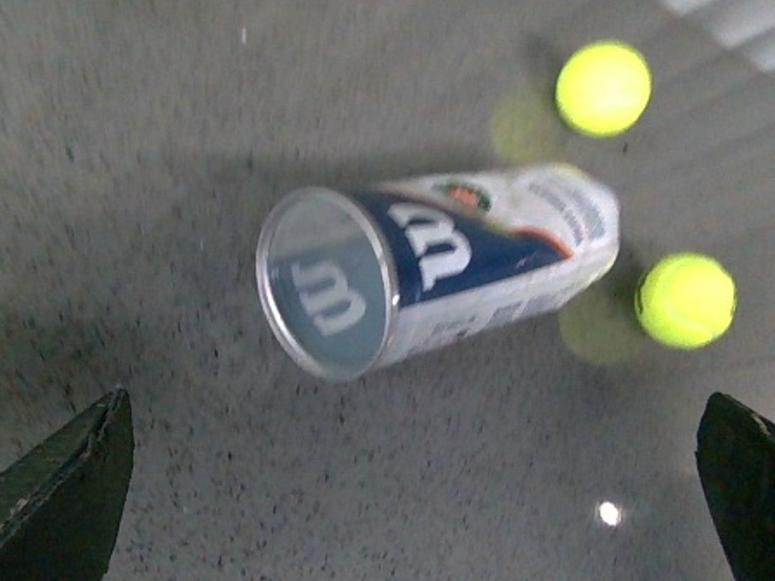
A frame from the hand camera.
**Question:** Along the gripper's pointing direction, would the can lie beyond a 20 centimetres advance? Write 1 for yes and 0 for no.
**Answer:** 0

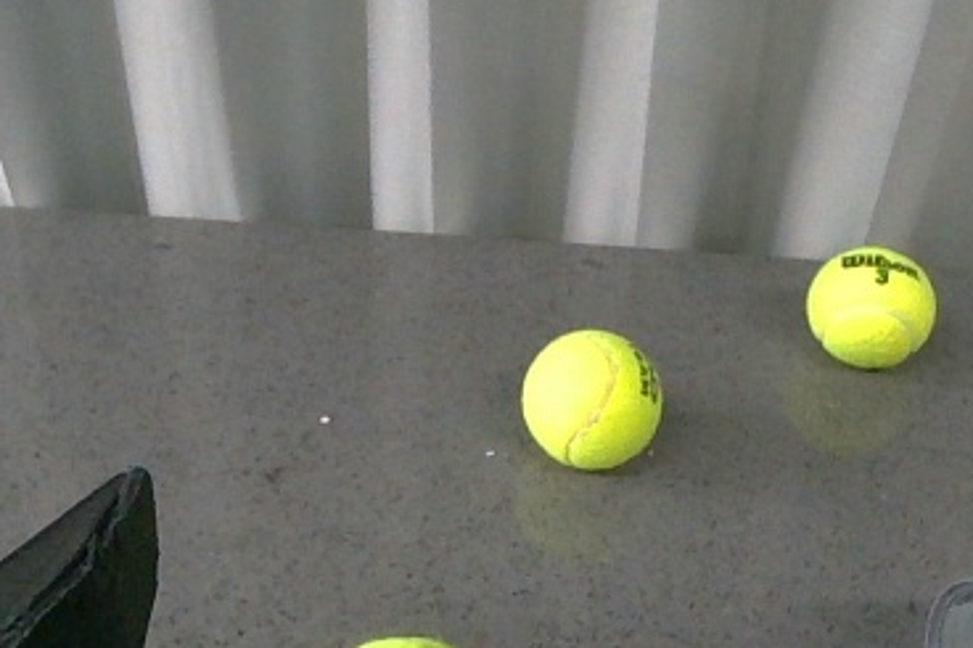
**Question:** Along the gripper's pointing direction, would the Wilson ball seen at (593, 384) lie beyond a 20 centimetres advance? Write 1 for yes and 0 for no.
**Answer:** 1

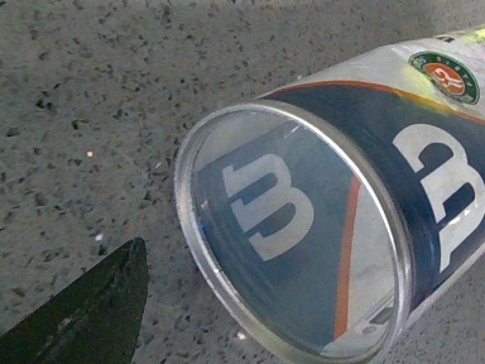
**Question:** Along the gripper's pointing direction, would the can lie beyond a 5.5 centimetres advance? Write 1 for yes and 0 for no.
**Answer:** 0

